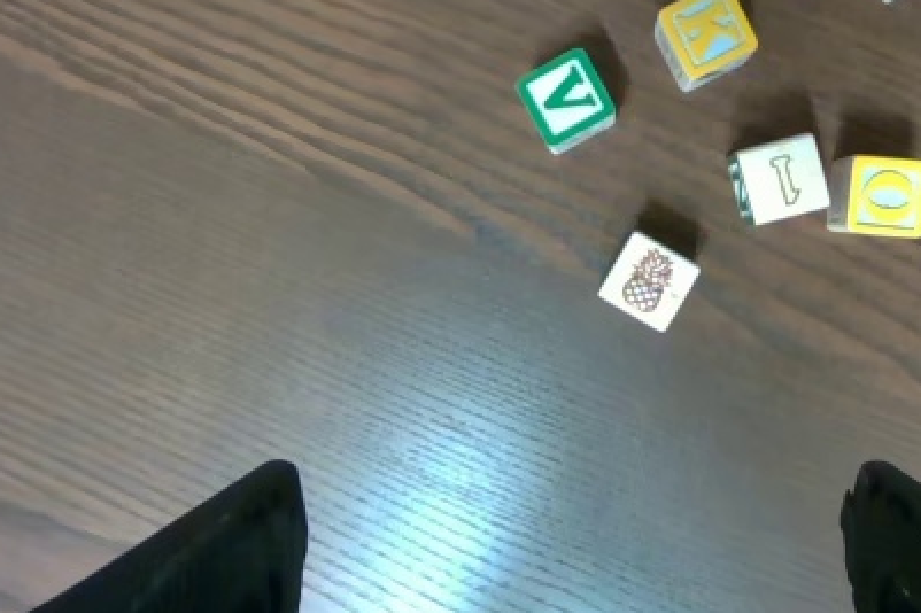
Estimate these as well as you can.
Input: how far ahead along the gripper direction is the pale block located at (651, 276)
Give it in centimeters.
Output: ~18.5 centimetres.
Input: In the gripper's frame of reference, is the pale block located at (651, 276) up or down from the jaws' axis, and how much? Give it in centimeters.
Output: 6.8 centimetres down.
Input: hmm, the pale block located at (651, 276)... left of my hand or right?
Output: Right.
